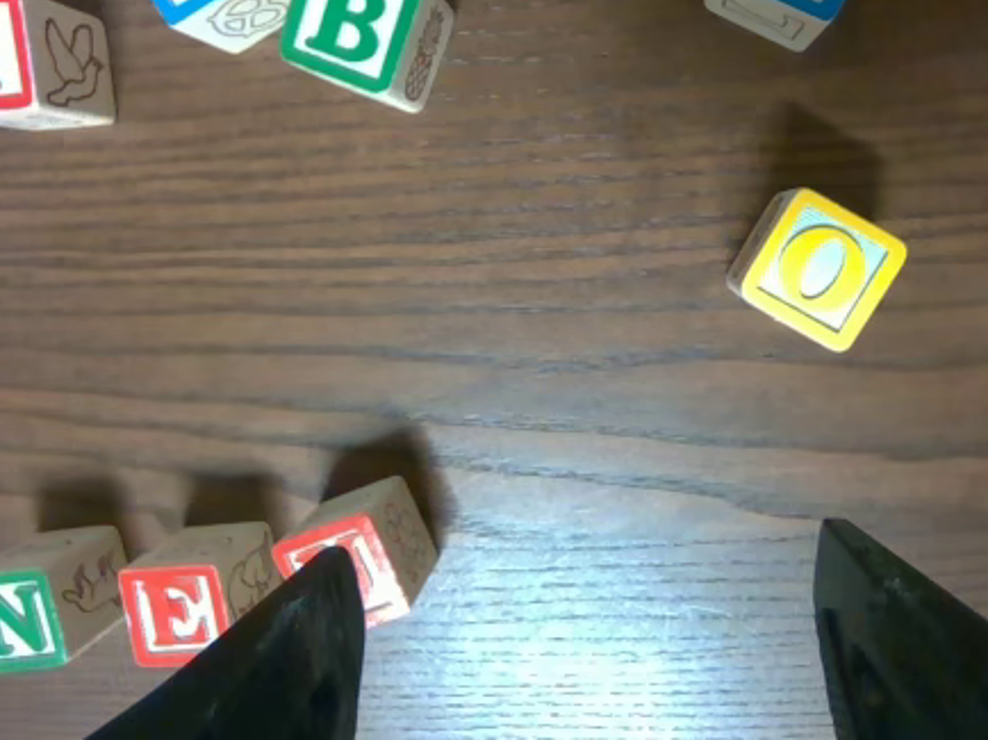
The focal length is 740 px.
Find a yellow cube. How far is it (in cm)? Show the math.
Position in the image: (818, 262)
Opposite edges: (784, 322), (848, 211)
Apparent size = √((848 − 784)² + (322 − 211)²) = 128 px
Actual size ≈ 2.9 cm
Distance from the camera = focal length × actual size ÷ apparent size = 740 × 2.9 ÷ 128 = 16.8 cm
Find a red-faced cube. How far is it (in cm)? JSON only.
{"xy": [192, 588], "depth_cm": 20.1}
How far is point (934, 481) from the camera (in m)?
0.208
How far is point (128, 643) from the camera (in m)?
0.240
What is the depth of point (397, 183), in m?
0.211
